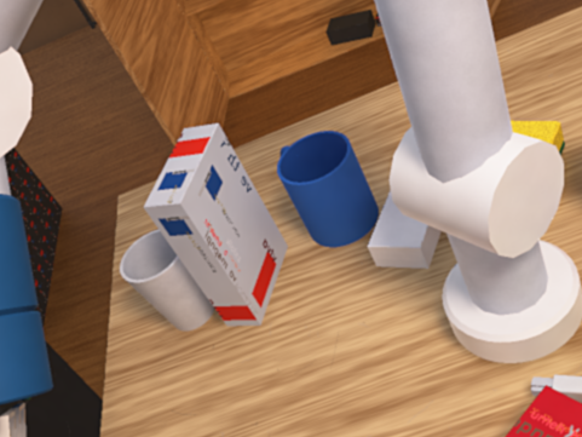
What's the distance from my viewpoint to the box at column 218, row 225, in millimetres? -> 685 mm
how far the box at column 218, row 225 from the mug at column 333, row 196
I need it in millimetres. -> 113 mm
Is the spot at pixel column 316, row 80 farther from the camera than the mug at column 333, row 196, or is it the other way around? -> the spot at pixel column 316, row 80
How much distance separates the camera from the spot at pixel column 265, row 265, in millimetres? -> 755 mm
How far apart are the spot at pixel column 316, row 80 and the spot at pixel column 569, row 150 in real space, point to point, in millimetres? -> 1729 mm
